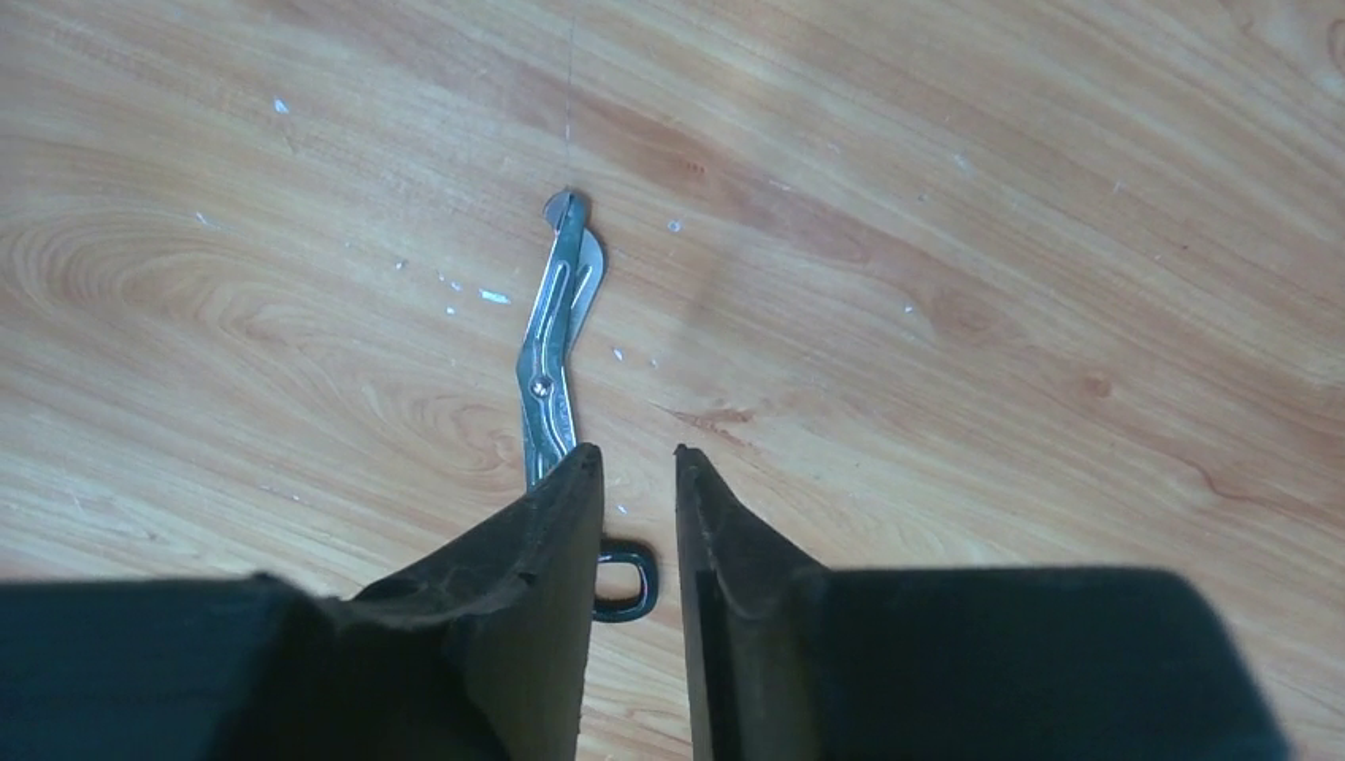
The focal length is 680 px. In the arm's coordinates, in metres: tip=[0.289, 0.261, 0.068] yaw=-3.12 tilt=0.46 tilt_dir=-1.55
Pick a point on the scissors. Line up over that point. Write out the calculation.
Scissors: at (576, 265)
Going straight down, the gripper lands at: (647, 364)
Gap right in the image ≈ -0.018 m
Gap up in the image ≈ 0.030 m
Image right, in the arm's axes = (cos(yaw), sin(yaw)) = (cos(-3.12), sin(-3.12)) = (-1.000, -0.022)
Image up, in the arm's axes = (-sin(yaw), cos(yaw)) = (0.022, -1.000)
Move = gap right × image right + gap up × image up = -0.018 × (-1.000, -0.022) + 0.030 × (0.022, -1.000) = (0.019, -0.030) m
Target = tip + move = (0.289, 0.261) + (0.019, -0.030) = (0.308, 0.231) m
Length of the move = √(0.019² + (-0.030)²) = 0.036 m
Lined up before moving (within 0.02 m)? 0.036 ≥ 0.02, so no
